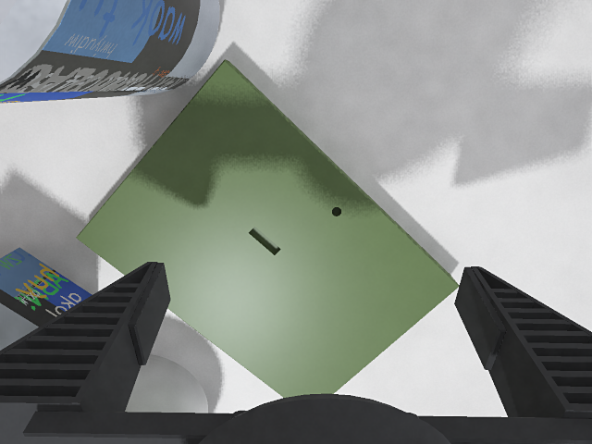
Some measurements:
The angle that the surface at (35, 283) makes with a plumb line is 0°.
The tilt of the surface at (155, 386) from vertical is 3°.
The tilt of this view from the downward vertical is 18°.
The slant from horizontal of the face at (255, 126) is 0°.
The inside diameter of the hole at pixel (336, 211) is 0.4 centimeters.
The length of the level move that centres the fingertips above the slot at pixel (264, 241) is 2.0 centimeters.
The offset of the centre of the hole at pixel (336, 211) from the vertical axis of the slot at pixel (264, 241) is 3.5 centimeters.
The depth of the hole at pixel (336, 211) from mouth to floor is 0.5 centimeters.
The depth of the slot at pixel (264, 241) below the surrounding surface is 0.4 centimeters.
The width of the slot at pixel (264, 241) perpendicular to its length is 0.4 centimeters.
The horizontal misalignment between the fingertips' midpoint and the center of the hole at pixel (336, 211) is 1.8 centimeters.
